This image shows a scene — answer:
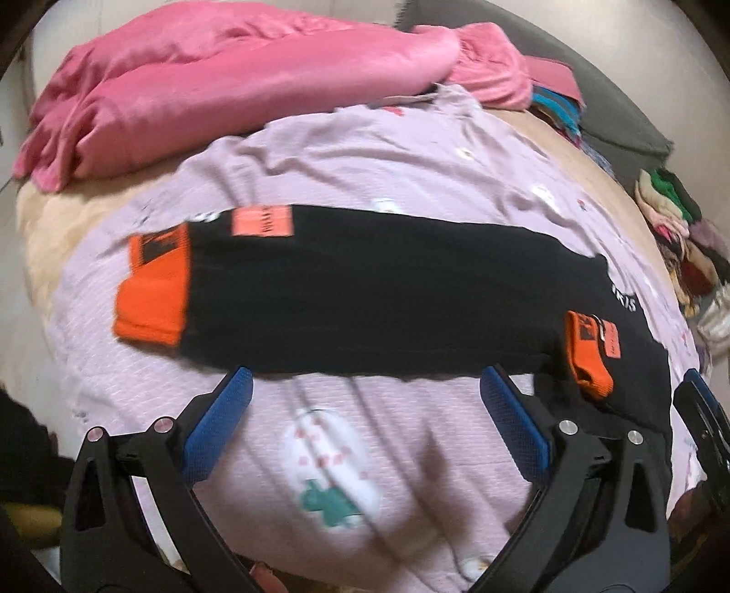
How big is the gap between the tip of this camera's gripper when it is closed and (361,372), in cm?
2.2

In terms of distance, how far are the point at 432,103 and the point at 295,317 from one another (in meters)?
0.549

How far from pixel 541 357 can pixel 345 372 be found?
0.521 ft

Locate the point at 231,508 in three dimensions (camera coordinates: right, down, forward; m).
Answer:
(-0.065, 0.107, 0.095)

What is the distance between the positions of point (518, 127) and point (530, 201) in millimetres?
688

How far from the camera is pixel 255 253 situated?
0.564 feet

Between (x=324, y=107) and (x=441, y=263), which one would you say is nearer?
(x=441, y=263)

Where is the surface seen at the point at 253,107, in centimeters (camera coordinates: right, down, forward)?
(-11.6, -19.2, 23.3)

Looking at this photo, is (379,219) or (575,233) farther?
(575,233)

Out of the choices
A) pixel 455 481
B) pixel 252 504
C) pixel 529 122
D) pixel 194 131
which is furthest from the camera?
pixel 529 122

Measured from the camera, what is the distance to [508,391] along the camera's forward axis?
87mm

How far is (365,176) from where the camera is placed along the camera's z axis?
264 mm

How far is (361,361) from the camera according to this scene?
0.501ft

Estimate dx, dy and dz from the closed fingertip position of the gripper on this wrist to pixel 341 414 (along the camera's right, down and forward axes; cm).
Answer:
(-1.1, 2.8, 0.1)

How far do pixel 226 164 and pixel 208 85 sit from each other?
0.102 metres

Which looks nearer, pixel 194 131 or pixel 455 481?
pixel 455 481

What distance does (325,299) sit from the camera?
0.168 meters

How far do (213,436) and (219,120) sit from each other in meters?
0.283

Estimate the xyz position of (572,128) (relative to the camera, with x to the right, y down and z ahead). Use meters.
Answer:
(1.175, -0.916, 1.061)

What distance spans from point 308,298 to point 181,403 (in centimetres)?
9.8

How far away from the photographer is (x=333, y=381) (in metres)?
0.143

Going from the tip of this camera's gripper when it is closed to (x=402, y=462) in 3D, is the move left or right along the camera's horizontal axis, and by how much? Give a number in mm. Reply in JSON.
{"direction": "right", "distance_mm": 20}

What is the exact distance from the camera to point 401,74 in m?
0.369

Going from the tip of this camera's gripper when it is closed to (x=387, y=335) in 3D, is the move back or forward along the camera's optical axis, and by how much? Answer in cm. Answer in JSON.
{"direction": "forward", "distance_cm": 3.4}

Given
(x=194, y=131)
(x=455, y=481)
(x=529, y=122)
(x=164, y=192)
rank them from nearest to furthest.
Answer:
(x=455, y=481), (x=164, y=192), (x=194, y=131), (x=529, y=122)

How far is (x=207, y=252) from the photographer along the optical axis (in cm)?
16.2

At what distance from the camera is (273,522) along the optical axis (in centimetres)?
9.7
